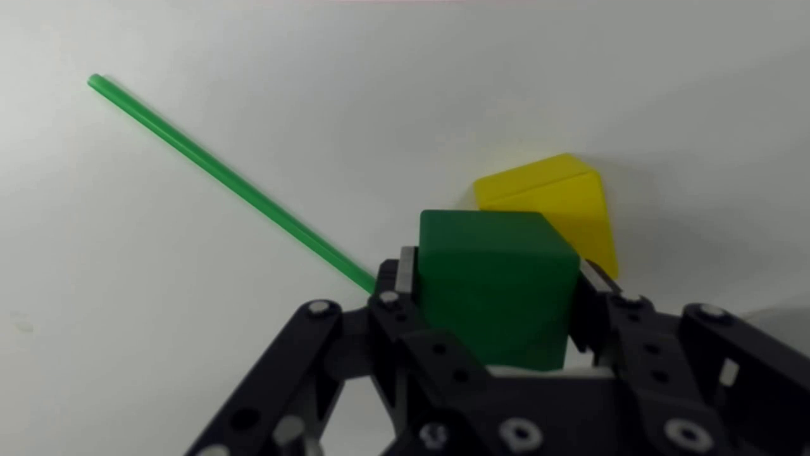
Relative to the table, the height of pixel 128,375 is 0.0cm.
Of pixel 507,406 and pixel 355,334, pixel 355,334 is lower.
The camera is 22.3cm above the table.
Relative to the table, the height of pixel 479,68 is 0.0cm.
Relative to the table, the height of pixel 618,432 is 15.8cm.
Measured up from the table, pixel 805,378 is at 13.5cm.
